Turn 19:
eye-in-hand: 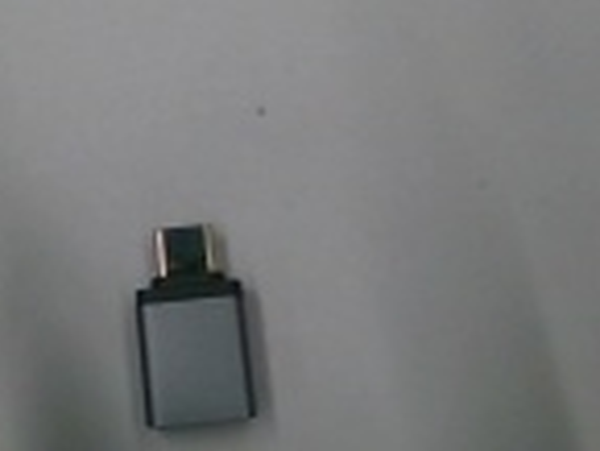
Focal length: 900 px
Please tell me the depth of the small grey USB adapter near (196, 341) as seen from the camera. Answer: around 11.9 cm
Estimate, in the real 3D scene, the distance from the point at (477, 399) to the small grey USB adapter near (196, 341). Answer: around 3.8 cm
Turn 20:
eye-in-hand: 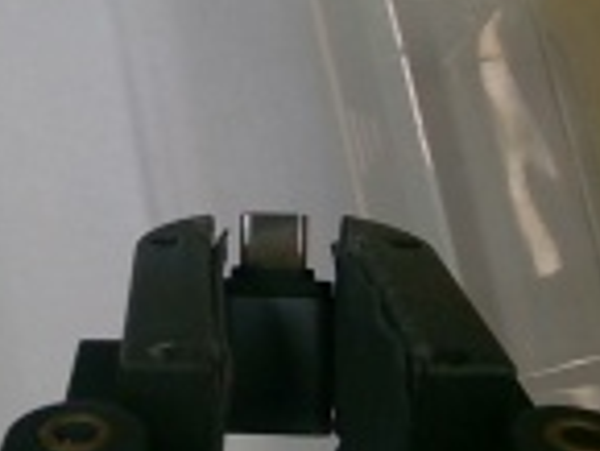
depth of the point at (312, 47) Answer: around 27.5 cm
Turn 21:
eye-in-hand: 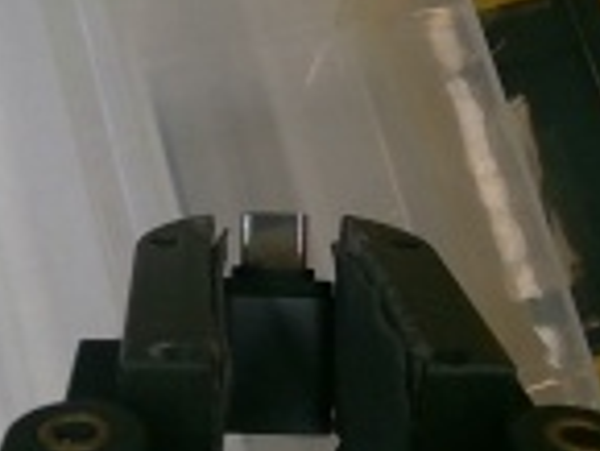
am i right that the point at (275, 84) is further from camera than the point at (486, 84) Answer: yes
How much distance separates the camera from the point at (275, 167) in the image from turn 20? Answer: around 26.7 cm
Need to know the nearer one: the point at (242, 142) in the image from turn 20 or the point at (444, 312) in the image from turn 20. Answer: the point at (444, 312) in the image from turn 20
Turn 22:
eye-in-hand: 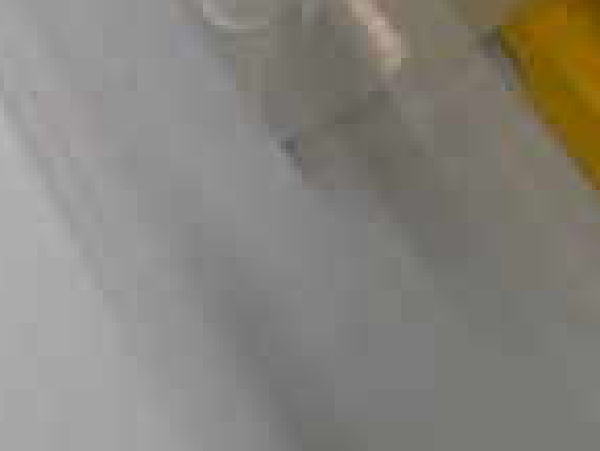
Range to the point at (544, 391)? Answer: around 23.4 cm
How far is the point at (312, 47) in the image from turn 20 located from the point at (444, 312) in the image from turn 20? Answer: around 20.7 cm
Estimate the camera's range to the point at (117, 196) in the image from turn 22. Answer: around 23.8 cm
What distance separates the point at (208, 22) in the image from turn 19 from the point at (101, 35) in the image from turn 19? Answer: around 1.6 cm
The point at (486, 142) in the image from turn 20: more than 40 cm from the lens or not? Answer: no
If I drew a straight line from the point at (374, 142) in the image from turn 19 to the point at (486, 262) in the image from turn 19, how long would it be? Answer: around 2.3 cm
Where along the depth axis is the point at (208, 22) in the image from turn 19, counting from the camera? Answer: around 13.1 cm
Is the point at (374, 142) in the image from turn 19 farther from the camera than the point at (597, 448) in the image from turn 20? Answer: yes
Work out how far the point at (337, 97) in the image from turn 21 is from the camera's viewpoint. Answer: around 27.5 cm
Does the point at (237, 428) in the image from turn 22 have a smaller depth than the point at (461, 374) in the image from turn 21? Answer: no
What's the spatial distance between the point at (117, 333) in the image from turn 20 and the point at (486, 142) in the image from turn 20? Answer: around 12.4 cm
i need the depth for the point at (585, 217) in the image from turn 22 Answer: around 25.2 cm
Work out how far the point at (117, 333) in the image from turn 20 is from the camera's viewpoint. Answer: around 24.9 cm
